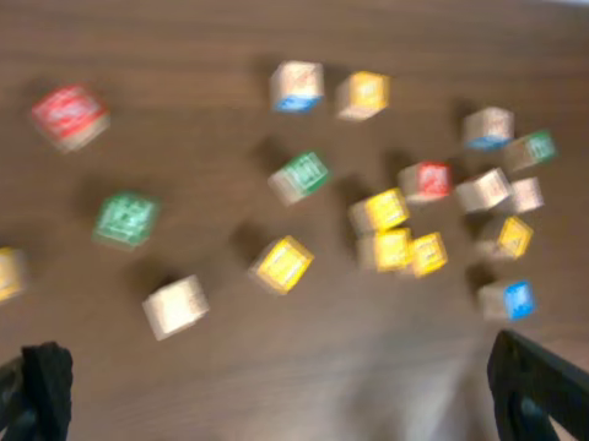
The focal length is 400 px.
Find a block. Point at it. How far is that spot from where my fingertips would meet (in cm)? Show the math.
Where the fingertips would meet: pixel (264, 362), depth ≈ 9.5 cm
Block: pixel (69, 114), depth ≈ 28.4 cm
Ahead = object depth - fingertip depth = 28.4 - 9.5 = 18.9 cm
Right of the fingertips ≈ -14.2 cm
Down from the fingertips ≈ -11.0 cm
Total distance = sqrt(ahead^2 + right^2 + down^2) = sqrt(18.9^2 + (-14.2)^2 + (-11.0)^2) = 26.1 cm
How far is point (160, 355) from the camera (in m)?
0.31
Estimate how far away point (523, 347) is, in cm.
8.0
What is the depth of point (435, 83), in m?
0.43
